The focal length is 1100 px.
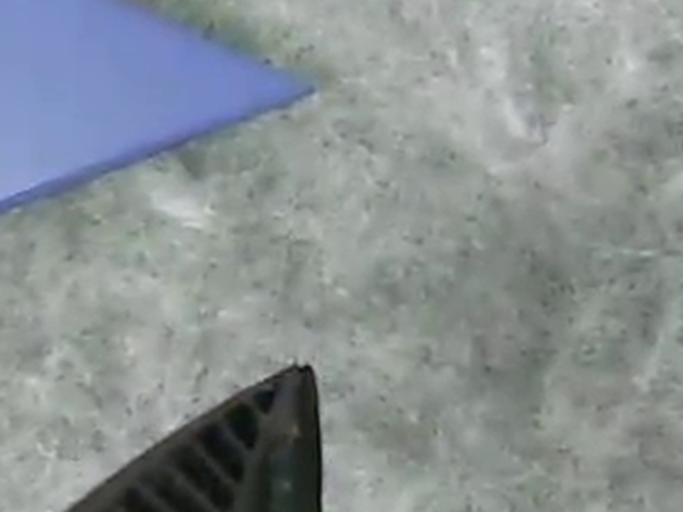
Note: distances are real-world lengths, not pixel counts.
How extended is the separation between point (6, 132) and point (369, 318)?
0.06 metres

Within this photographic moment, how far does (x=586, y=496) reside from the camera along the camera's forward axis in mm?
171

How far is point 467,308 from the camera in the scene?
172 mm

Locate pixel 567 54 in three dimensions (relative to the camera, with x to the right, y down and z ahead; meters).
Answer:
(0.036, -0.032, 0.173)

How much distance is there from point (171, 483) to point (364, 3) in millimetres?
93

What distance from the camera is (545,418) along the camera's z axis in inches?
6.76

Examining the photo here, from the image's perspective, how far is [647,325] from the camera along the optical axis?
172 mm

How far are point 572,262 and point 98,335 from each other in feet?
0.24

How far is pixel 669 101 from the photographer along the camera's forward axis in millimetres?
173

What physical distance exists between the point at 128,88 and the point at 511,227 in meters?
0.06

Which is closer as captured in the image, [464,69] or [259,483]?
[259,483]

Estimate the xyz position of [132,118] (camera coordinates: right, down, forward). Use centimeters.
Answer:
(-3.1, -2.0, 16.3)

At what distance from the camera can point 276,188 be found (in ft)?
0.57

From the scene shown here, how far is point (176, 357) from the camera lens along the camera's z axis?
0.563ft

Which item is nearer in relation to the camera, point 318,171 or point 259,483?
point 259,483

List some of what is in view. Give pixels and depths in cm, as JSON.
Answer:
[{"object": "blue triangle", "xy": [54, 93], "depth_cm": 16.3}]

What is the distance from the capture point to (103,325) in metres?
0.17
